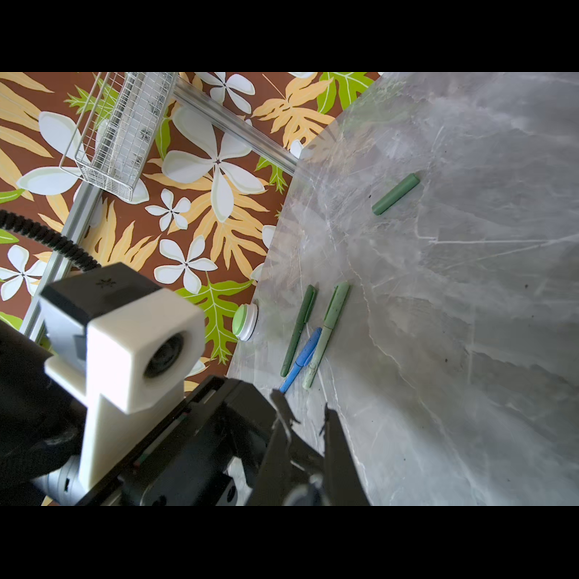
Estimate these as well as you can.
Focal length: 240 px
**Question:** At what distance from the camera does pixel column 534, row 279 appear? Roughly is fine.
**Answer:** Maybe 14 cm.

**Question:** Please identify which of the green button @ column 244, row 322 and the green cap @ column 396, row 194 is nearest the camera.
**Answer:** That would be the green cap.

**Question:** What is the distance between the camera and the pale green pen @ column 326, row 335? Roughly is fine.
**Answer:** Close to 31 cm.

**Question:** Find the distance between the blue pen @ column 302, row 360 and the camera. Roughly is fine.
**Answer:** About 33 cm from the camera.

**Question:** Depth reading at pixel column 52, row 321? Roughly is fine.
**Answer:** Somewhere near 9 cm.

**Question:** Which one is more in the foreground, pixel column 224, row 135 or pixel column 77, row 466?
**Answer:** Pixel column 77, row 466, I think.

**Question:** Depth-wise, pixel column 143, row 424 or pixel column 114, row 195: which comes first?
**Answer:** Pixel column 143, row 424 is closer.

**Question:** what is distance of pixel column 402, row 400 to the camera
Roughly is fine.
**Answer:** Approximately 20 cm.

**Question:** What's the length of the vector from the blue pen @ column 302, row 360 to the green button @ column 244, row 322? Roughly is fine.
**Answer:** It's about 27 cm.

